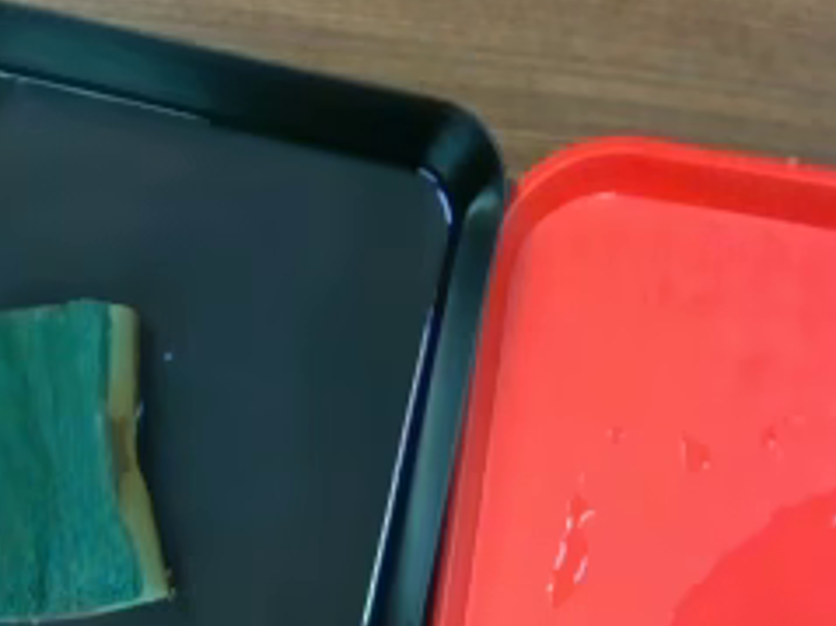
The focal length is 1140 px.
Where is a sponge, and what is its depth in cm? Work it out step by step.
Location: (68, 564)
Opposite edges: (35, 310), (74, 615)
Size in the image = √((74 − 35)² + (615 − 310)²) = 307 px
True size ≈ 8.8 cm
Depth = focal length × true size / size in the image = 1140 × 8.8 / 307 = 32.7 cm
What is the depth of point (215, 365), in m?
0.356
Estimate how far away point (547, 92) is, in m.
0.372
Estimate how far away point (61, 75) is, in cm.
35.8
